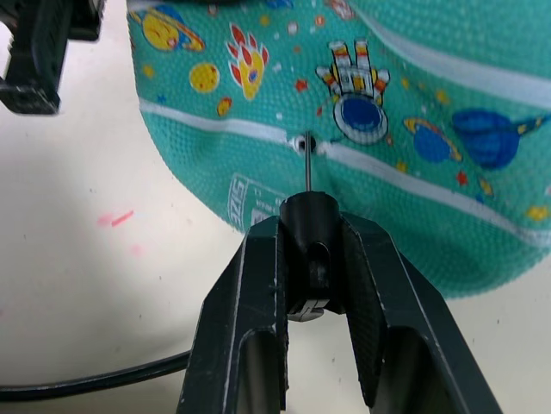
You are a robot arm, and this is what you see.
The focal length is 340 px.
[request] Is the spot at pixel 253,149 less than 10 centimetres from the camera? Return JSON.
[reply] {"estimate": false}
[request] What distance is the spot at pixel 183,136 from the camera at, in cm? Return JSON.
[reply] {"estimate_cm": 13.9}
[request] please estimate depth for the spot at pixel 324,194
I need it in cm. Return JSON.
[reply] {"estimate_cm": 9.7}
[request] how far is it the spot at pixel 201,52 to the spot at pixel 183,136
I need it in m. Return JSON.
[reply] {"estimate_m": 0.034}
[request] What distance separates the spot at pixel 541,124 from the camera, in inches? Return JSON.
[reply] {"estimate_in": 2.7}
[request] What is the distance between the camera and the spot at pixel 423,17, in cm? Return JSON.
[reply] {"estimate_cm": 7.4}
